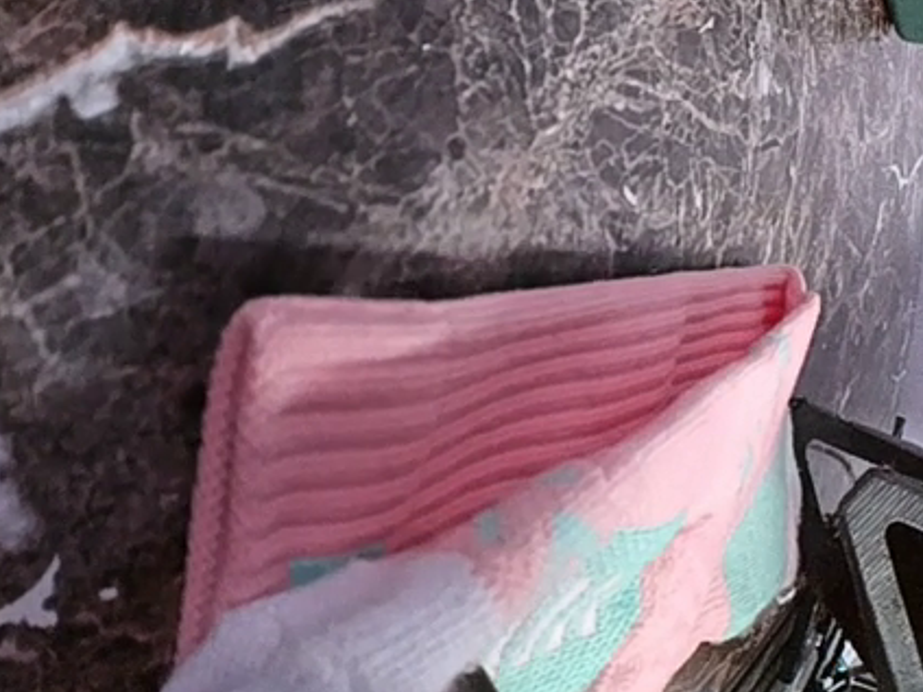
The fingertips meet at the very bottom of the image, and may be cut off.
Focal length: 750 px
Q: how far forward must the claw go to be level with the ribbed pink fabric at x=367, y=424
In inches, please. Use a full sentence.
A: The gripper's remaining advance to be level with the ribbed pink fabric at x=367, y=424 is 0.6 inches.
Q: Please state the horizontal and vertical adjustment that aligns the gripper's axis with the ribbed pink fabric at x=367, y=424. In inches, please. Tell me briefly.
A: Move 0.1 inches left and 1.3 inches up.
